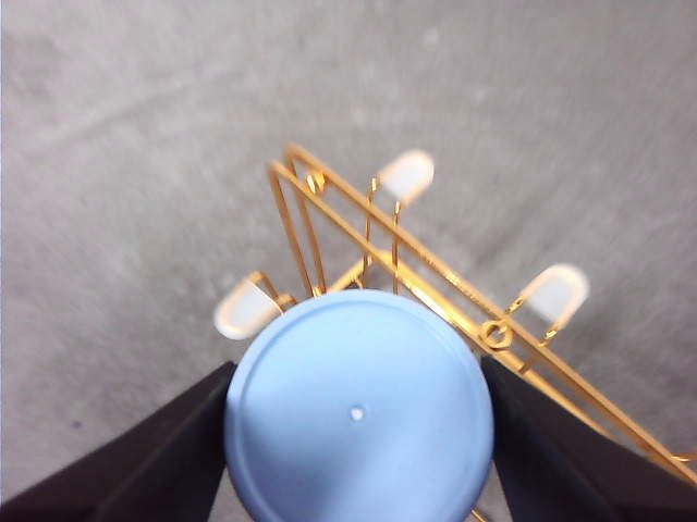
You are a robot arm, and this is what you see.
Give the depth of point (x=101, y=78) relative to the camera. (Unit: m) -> about 0.469 meters
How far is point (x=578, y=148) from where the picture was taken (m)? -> about 0.395 meters
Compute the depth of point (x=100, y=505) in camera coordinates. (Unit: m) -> about 0.068 meters
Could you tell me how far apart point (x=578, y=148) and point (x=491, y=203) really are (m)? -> about 0.088 meters
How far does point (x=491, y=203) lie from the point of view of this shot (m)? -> about 0.380 meters
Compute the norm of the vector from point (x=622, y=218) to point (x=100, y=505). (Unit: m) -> about 0.383 meters
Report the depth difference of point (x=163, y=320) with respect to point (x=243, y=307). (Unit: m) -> about 0.156 meters
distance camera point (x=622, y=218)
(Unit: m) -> about 0.366 meters
